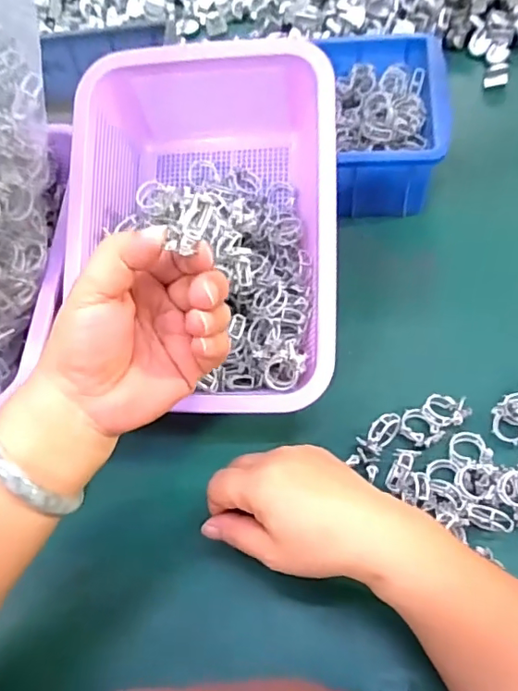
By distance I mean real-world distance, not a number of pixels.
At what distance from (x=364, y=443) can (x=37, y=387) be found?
0.727 feet

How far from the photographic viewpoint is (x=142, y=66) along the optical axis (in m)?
0.43

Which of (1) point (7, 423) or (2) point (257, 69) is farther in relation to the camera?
(2) point (257, 69)

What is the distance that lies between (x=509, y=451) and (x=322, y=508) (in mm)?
176

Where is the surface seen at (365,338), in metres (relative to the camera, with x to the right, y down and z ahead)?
(0.091, -0.004, 0.456)

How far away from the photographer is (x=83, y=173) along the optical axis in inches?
16.27

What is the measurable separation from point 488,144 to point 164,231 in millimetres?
426

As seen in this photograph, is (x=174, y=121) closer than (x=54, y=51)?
Yes

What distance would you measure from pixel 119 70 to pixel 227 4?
372 millimetres

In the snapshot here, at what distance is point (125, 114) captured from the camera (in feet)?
1.50

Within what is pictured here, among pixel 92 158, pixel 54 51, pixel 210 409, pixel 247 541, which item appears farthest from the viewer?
pixel 54 51

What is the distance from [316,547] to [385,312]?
246 millimetres

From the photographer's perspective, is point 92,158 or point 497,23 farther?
point 497,23

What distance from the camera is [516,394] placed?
1.283 ft

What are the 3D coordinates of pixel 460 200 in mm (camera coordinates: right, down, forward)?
(191, -134, 520)

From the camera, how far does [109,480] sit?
0.39 m

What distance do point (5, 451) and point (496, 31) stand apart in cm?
66.2

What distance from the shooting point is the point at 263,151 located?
0.47m

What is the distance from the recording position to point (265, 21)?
68.0 cm

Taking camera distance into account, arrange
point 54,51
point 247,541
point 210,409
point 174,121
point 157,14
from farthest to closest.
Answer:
1. point 157,14
2. point 54,51
3. point 174,121
4. point 210,409
5. point 247,541

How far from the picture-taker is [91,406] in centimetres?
26.4

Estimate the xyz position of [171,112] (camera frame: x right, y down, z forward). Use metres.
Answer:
(-0.071, -0.187, 0.459)

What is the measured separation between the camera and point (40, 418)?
258 millimetres
